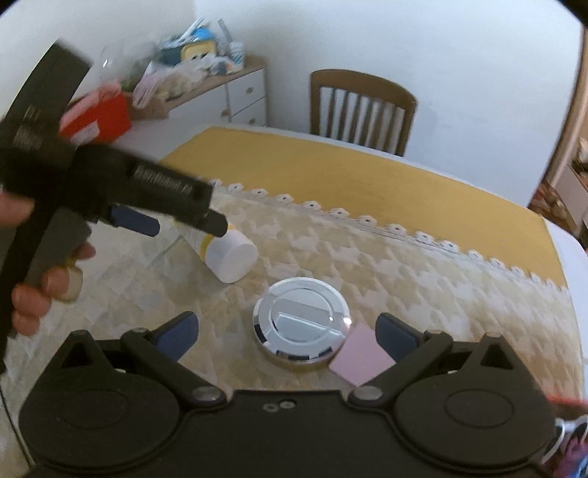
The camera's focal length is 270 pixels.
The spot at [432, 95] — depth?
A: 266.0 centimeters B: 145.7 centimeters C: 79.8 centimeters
C
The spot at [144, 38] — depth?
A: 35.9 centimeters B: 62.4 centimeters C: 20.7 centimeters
B
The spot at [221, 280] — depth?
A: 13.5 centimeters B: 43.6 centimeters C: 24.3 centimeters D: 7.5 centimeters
C
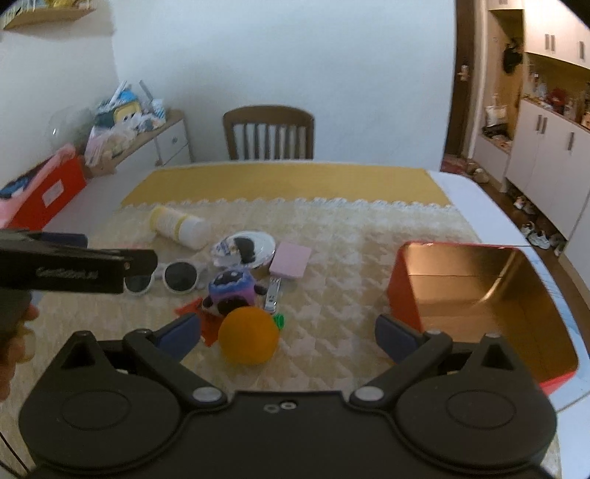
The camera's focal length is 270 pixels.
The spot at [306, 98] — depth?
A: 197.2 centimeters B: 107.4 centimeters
B
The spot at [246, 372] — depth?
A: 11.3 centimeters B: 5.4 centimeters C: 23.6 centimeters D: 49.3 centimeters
C
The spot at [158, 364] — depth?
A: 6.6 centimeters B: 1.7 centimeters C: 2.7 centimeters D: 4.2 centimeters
A
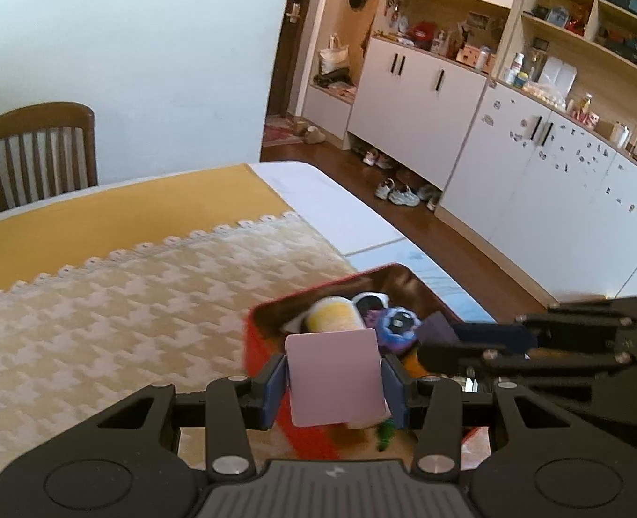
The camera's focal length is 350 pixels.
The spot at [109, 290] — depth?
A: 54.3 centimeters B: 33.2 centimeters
B
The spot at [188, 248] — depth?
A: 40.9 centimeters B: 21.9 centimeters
A
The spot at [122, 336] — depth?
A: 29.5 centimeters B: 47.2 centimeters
A
